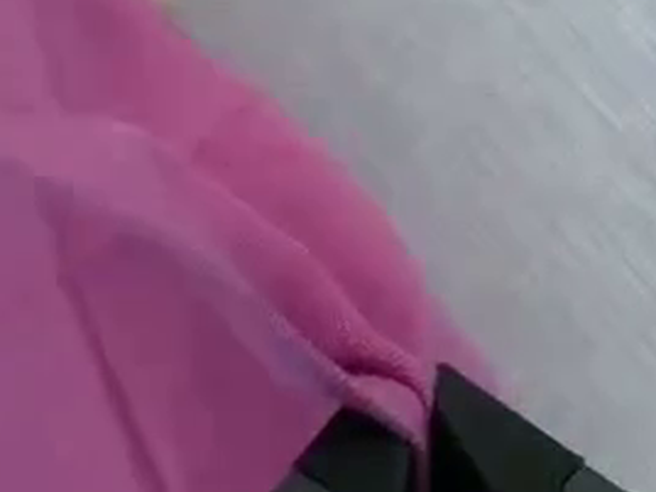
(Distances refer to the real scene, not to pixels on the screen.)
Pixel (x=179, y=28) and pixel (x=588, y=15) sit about 175 millimeters from each other.
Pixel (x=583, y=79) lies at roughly 325 millimeters from the camera.
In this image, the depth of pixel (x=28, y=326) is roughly 333 millimeters.
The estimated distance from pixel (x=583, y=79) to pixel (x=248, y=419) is 193 millimeters.
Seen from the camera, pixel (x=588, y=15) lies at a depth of 331 millimeters.
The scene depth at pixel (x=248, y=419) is 313 millimeters.
